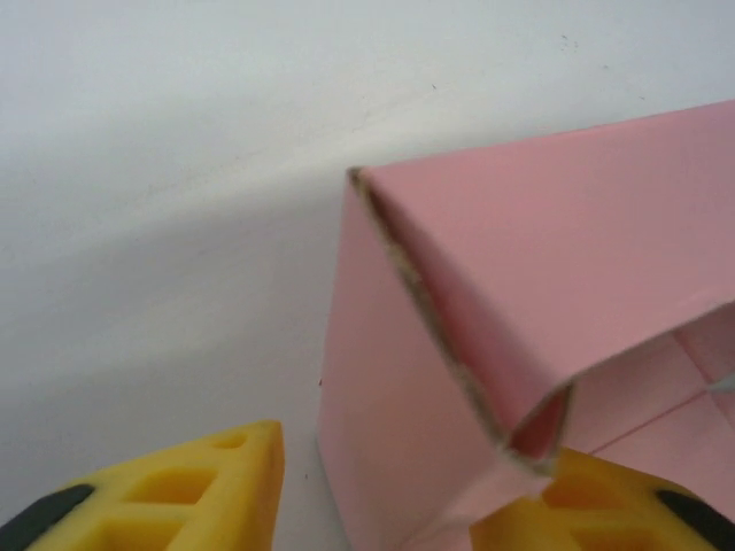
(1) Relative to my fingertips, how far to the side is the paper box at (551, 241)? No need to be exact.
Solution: right: 2 cm
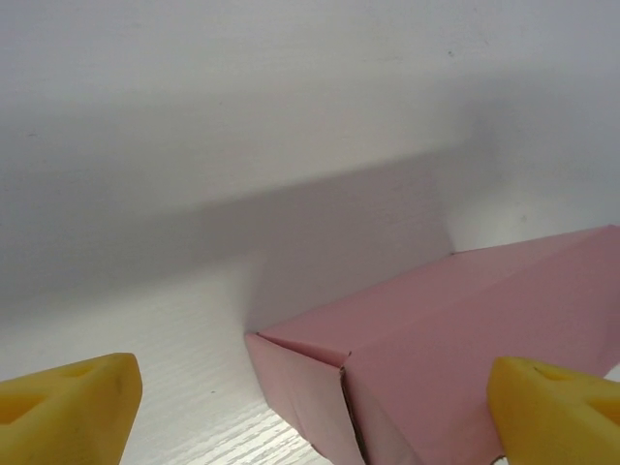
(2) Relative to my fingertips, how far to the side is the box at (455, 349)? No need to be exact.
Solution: right: 4 cm
